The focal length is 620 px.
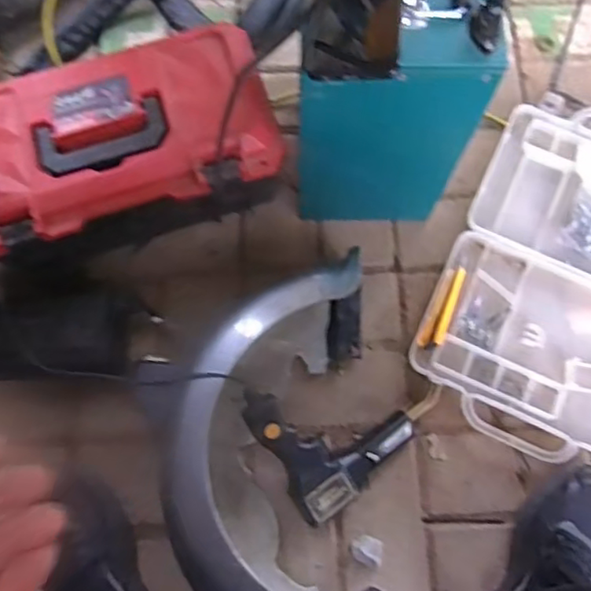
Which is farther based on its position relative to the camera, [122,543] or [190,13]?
[190,13]

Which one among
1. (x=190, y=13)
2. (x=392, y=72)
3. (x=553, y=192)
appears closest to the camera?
(x=392, y=72)

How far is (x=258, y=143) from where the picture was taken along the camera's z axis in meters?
0.658

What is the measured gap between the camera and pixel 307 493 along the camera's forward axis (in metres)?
0.664

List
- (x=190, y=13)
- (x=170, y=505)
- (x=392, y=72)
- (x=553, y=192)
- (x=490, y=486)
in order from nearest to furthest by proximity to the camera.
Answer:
(x=392, y=72) < (x=170, y=505) < (x=490, y=486) < (x=553, y=192) < (x=190, y=13)

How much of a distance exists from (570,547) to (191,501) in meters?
0.373

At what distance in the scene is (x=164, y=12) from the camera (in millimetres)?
881

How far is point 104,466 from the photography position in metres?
0.754

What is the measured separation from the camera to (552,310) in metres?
0.771

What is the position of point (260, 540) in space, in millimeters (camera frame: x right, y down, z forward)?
(-37, 262, 683)

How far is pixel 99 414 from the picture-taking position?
0.767 meters

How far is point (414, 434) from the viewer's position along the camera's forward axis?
0.733 metres

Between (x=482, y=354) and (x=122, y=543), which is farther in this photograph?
(x=482, y=354)

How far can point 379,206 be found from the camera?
2.474 ft

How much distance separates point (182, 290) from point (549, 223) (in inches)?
18.63

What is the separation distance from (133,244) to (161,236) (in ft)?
0.129

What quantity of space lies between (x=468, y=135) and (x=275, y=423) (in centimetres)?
35.2

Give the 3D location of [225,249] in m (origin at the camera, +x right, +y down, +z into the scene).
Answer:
(-0.090, -0.061, 0.803)

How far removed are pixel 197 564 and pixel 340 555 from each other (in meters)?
0.180

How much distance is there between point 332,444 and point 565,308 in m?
0.334

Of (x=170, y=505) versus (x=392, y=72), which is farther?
(x=170, y=505)

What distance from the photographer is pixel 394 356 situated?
0.765 m

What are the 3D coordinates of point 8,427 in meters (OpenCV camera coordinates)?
(-0.343, 0.156, 0.758)
